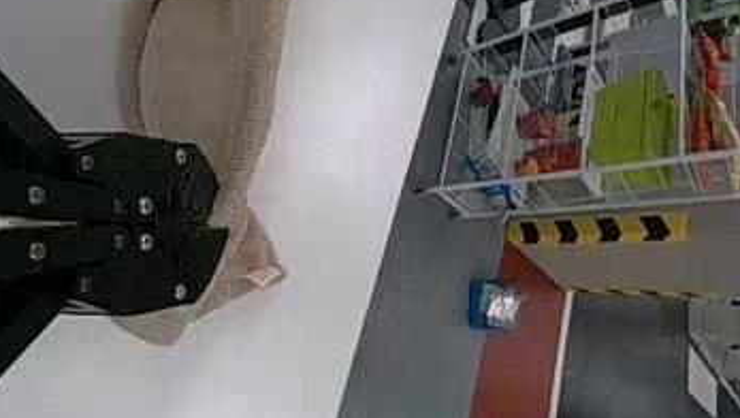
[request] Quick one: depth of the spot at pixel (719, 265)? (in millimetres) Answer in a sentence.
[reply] The spot at pixel (719, 265) has a depth from the camera of 2013 millimetres.
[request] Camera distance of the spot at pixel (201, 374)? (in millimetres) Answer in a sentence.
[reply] The range from the camera to the spot at pixel (201, 374) is 381 millimetres.
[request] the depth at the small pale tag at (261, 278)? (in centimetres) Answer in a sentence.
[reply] Along the camera's viewing axis, the small pale tag at (261, 278) is 40.4 centimetres out.
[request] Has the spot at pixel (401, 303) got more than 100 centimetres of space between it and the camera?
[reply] Yes
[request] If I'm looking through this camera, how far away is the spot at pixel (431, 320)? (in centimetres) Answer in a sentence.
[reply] In this image, the depth of the spot at pixel (431, 320) is roughly 190.4 centimetres.
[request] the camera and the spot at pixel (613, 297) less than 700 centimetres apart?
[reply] Yes
